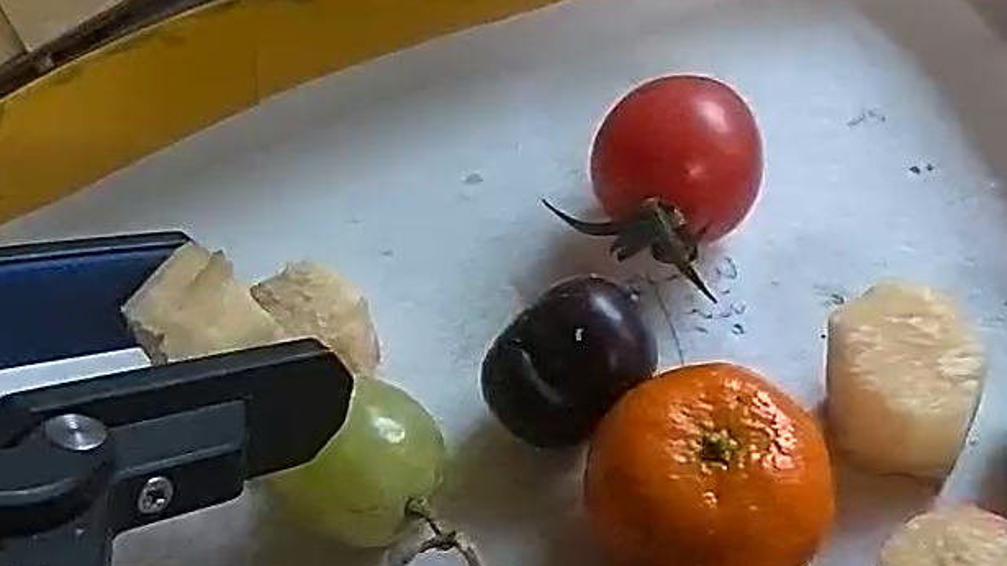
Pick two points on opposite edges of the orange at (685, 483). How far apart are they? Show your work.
Real size ~ 3.5 cm
Edge pixels: (584, 488), (833, 476)
Size in the image = sqrt((833 - 584)**2 + (488 - 476)**2) = 249 px
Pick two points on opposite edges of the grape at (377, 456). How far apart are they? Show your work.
Real size ~ 2.6 cm
Edge pixels: (315, 530), (421, 405)
Size in the image = sqrt((421 - 315)**2 + (530 - 405)**2) = 164 px
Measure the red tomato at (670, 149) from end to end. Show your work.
Real size ~ 3.0 cm
Edge pixels: (599, 131), (760, 173)
Size in the image = sqrt((760 - 599)**2 + (173 - 131)**2) = 166 px
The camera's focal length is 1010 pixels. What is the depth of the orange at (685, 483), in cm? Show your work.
Depth = focal length * real size / size in the image = 1010 * 3.5 / 249 = 14.2 cm
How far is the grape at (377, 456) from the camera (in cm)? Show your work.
Depth = focal length * real size / size in the image = 1010 * 2.6 / 164 = 16.0 cm
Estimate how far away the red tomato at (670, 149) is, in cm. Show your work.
Depth = focal length * real size / size in the image = 1010 * 3.0 / 166 = 18.3 cm
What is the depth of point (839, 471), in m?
0.163
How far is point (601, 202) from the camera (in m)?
0.181
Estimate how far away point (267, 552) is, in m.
0.163
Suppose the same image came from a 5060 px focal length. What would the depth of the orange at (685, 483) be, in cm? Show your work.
Depth = focal length * real size / size in the image = 5060 * 3.5 / 249 = 71.1 cm
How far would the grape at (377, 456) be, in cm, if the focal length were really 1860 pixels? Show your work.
Depth = focal length * real size / size in the image = 1860 * 2.6 / 164 = 29.5 cm
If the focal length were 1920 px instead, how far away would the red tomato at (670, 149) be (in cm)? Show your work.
Depth = focal length * real size / size in the image = 1920 * 3.0 / 166 = 34.7 cm
